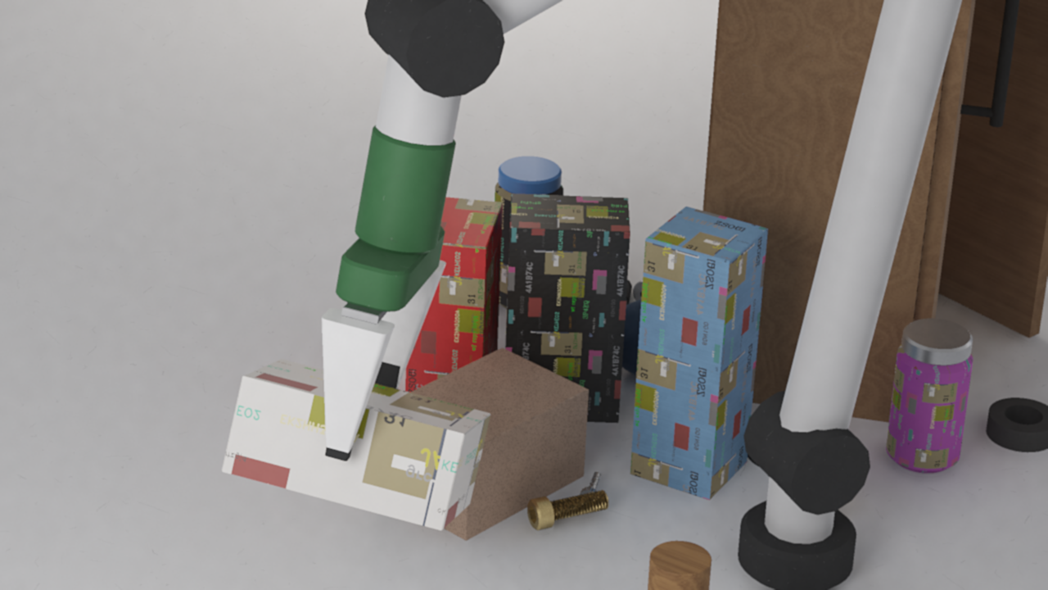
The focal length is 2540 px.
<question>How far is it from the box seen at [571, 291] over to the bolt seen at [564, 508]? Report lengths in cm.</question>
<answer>The vector from the box seen at [571, 291] to the bolt seen at [564, 508] has a length of 19 cm.</answer>
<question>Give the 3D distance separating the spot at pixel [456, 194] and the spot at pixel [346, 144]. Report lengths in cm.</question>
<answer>The real-world distance between the spot at pixel [456, 194] and the spot at pixel [346, 144] is approximately 16 cm.</answer>
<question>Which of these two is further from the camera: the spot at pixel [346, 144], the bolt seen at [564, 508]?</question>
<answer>Of the spot at pixel [346, 144] and the bolt seen at [564, 508], the more distant from the viewpoint is the spot at pixel [346, 144].</answer>
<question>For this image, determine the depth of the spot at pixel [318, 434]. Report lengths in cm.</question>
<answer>The depth of the spot at pixel [318, 434] is 167 cm.</answer>
